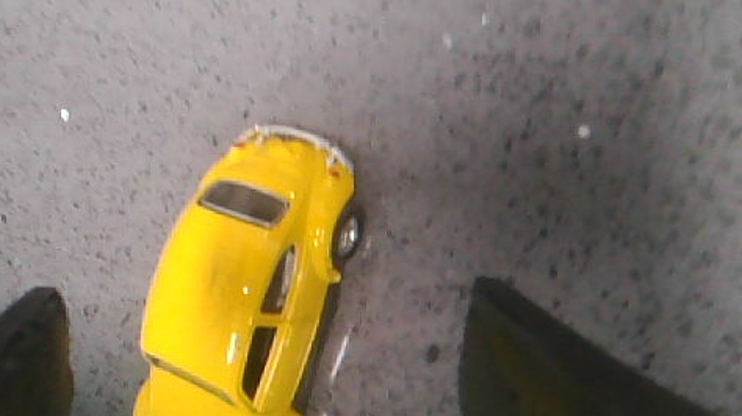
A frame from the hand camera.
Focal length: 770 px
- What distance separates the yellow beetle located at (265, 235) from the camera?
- 20.1 centimeters
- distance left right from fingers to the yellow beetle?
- 0.4 centimeters to the right
